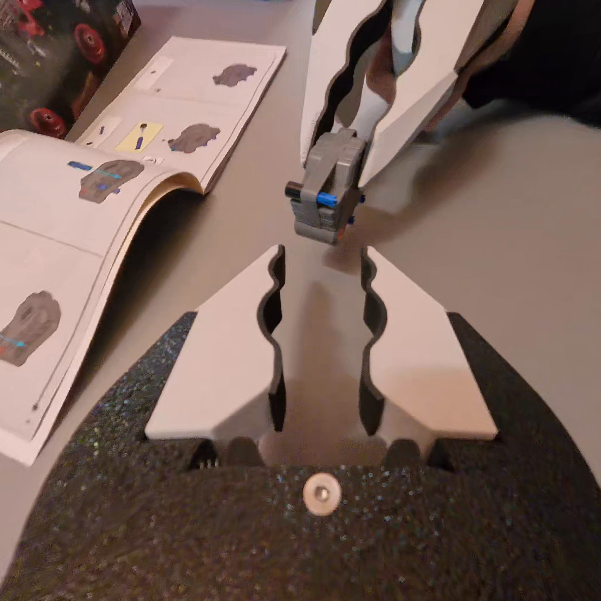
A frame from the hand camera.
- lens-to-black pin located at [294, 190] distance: 13.5 centimeters
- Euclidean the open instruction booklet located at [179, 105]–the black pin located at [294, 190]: 21.0 centimeters
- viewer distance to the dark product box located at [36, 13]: 23.2 centimeters
